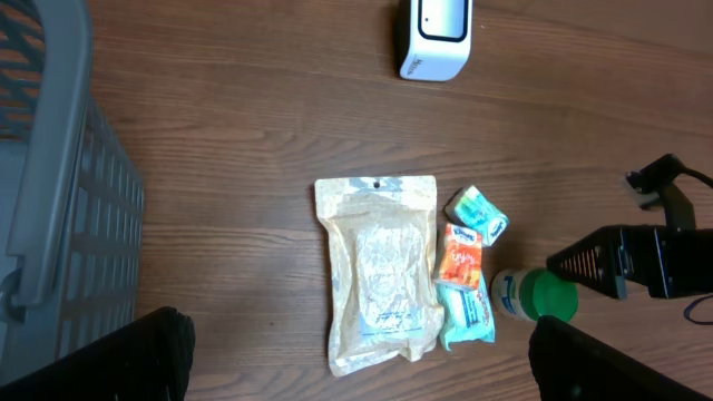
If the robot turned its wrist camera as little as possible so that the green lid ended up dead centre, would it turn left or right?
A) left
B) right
B)
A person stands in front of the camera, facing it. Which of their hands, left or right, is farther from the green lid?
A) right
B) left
A)
